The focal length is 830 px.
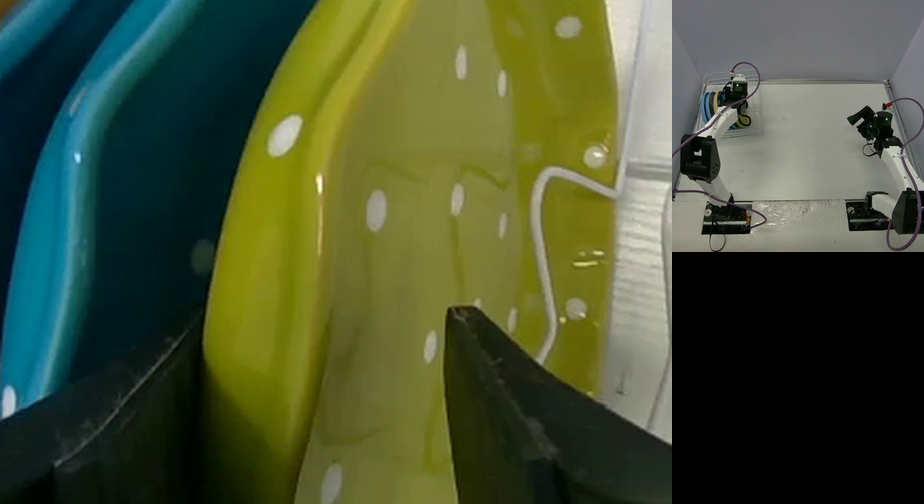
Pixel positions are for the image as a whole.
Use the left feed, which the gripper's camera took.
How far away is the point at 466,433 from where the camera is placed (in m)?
0.121

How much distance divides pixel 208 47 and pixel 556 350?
0.155 m

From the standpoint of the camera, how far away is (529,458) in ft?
0.262

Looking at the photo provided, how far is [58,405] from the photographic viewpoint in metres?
0.097

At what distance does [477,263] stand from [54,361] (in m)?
0.111

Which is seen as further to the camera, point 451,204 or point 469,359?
point 451,204

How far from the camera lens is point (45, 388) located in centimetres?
11.6

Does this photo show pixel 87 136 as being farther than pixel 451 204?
No

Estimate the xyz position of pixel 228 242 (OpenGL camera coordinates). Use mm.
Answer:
(-16, 1, -123)

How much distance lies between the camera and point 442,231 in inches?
7.11

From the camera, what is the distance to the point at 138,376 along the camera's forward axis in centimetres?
10.8

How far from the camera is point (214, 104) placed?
0.455 feet

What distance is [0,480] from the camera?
74 millimetres

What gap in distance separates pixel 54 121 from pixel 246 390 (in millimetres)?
56

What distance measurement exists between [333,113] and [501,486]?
5.8cm

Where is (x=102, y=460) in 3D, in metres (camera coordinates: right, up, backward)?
(-0.023, -0.021, -0.084)

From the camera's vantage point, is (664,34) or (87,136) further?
(664,34)

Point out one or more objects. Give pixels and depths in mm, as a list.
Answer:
- lime green dotted plate [429,109]: 170 mm
